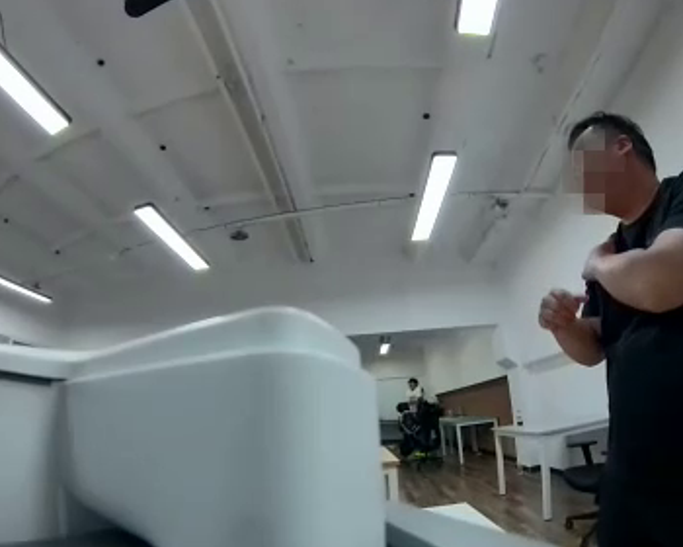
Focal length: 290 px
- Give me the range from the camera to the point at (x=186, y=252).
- It's about 282.8 cm away.
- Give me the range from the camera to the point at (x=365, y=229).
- It's about 382.2 cm away.
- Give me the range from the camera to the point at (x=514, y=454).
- It's about 366.1 cm away.
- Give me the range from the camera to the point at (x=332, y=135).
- It's about 263.8 cm away.
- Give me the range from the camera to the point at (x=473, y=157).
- It's about 277.5 cm away.
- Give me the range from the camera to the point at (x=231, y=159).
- It's about 282.4 cm away.
